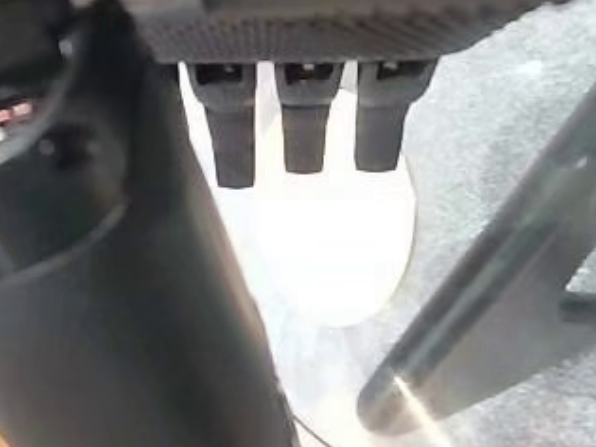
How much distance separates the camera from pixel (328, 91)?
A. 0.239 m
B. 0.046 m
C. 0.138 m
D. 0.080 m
C.
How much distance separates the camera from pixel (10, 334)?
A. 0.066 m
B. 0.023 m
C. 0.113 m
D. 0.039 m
A.
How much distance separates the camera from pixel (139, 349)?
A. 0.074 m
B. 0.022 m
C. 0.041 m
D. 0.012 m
A.
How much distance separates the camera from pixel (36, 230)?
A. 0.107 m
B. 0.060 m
B.
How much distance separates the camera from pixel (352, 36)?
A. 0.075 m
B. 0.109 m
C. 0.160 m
A.
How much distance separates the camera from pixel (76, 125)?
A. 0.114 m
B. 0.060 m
B.
